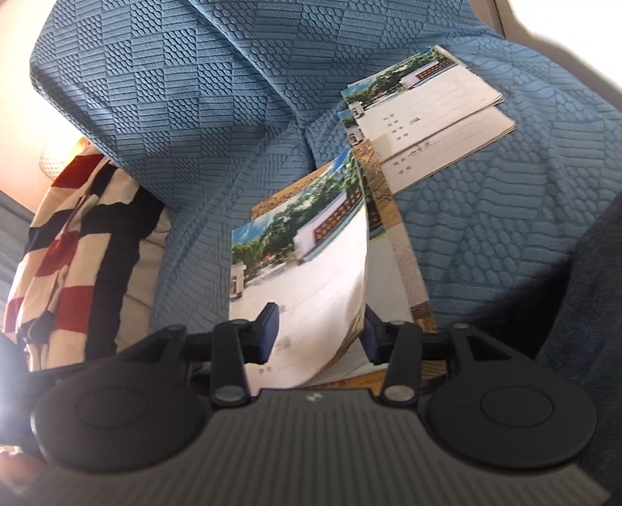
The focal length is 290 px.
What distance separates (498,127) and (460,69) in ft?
0.387

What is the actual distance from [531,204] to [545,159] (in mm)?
46

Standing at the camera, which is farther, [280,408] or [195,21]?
[195,21]

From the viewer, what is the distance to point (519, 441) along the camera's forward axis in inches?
1.40

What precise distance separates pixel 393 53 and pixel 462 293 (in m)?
0.354

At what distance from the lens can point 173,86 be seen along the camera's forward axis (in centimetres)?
38.3

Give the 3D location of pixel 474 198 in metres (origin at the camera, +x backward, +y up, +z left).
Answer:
(-0.211, 0.038, -0.130)

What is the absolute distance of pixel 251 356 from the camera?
0.301 feet

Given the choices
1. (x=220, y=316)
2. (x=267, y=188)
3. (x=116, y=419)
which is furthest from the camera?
(x=267, y=188)

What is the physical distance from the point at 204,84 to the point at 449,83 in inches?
14.23

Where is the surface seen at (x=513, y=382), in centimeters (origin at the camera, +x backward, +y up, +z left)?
(-5.2, -3.3, -4.8)

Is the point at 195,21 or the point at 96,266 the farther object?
the point at 96,266

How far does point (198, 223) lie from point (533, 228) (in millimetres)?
471

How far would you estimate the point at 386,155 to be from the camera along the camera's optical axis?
291 mm

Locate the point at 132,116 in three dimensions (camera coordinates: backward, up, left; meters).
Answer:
(-0.410, 0.232, 0.331)

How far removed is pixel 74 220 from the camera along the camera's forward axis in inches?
17.65

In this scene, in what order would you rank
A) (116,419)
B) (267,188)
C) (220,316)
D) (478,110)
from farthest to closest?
(267,188) → (220,316) → (478,110) → (116,419)

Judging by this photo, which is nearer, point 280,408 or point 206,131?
point 280,408

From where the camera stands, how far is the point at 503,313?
17.2cm

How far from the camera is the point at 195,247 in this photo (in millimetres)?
437

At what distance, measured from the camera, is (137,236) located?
0.501m

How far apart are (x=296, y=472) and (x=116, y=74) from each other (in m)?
0.560

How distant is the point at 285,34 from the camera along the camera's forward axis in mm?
317
